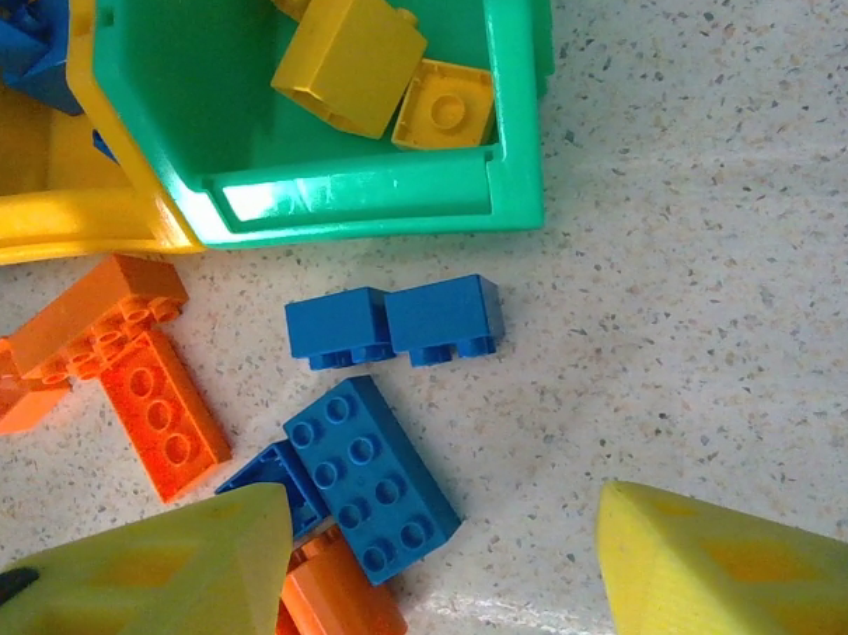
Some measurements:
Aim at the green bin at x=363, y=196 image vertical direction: Up
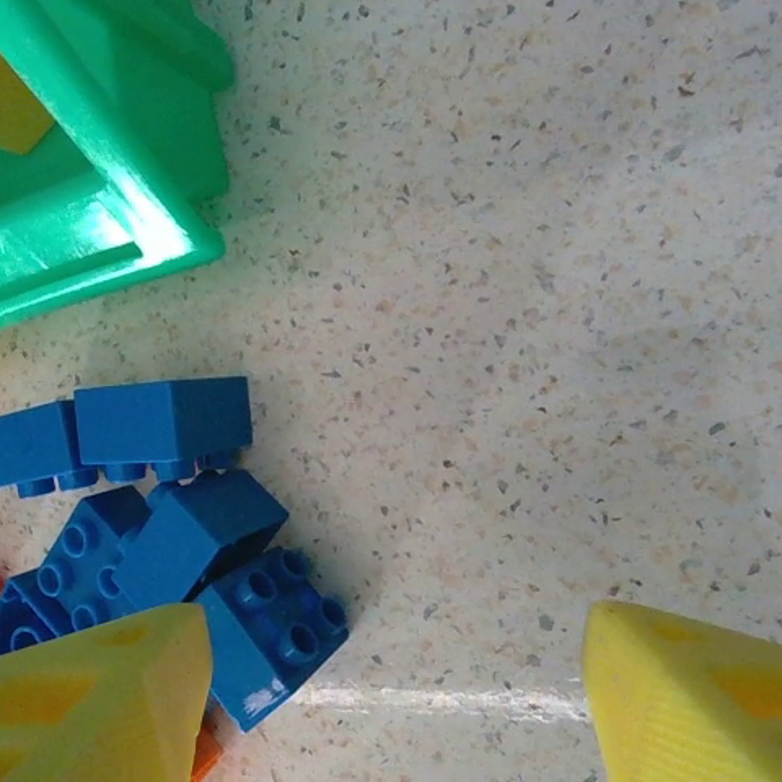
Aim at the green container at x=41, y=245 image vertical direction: Up
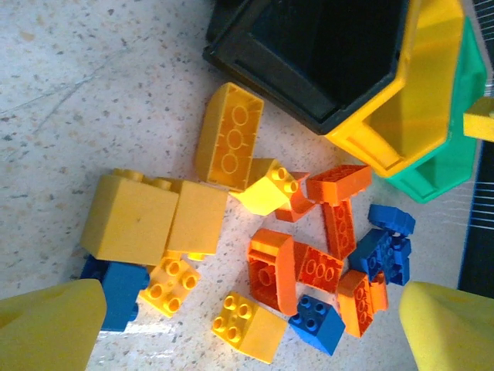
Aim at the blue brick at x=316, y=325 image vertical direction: Down
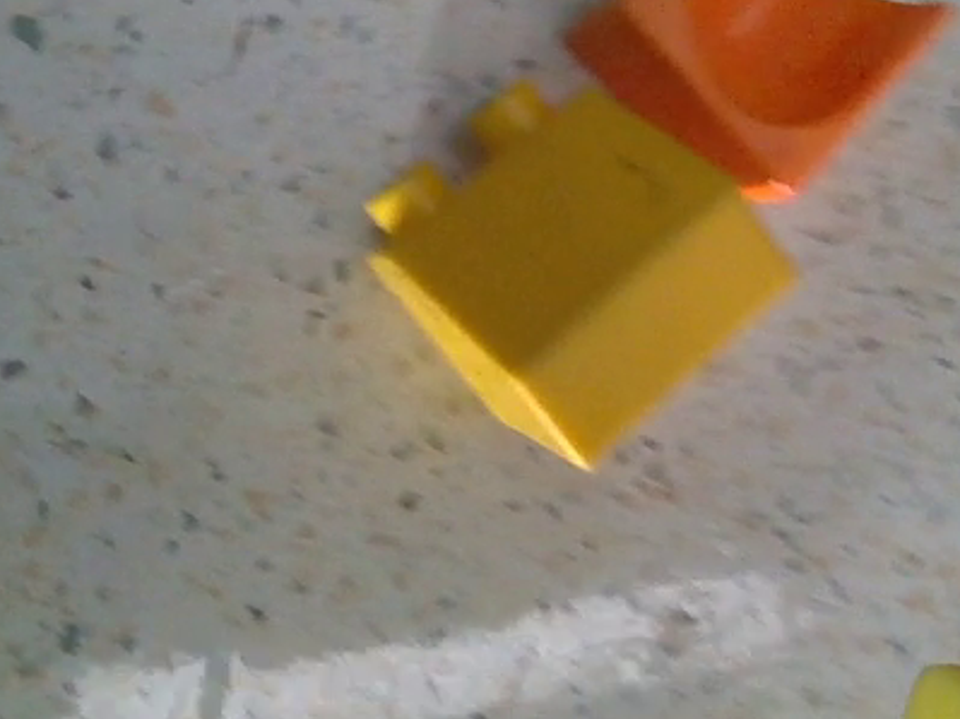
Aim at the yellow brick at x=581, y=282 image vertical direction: Up
